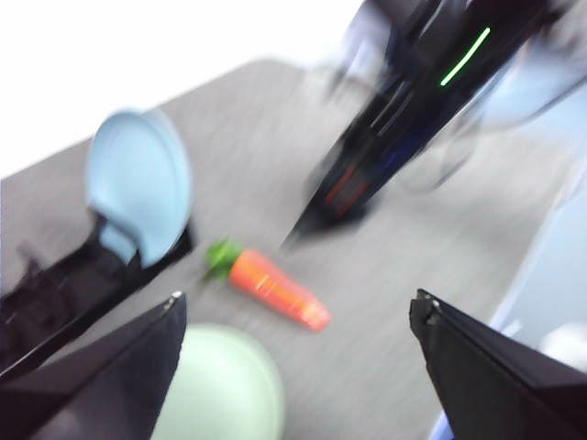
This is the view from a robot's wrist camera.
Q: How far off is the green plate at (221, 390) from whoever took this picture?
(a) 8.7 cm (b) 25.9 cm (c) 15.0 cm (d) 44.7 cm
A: d
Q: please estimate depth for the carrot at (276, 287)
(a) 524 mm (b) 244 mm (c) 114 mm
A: a
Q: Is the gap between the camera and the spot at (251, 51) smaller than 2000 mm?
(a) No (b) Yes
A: b
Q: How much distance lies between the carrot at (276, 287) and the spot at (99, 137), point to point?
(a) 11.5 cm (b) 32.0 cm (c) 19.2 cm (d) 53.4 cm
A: b
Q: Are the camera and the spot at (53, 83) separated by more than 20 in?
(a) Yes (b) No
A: a
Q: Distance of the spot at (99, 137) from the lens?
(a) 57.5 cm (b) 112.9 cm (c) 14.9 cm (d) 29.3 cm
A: a
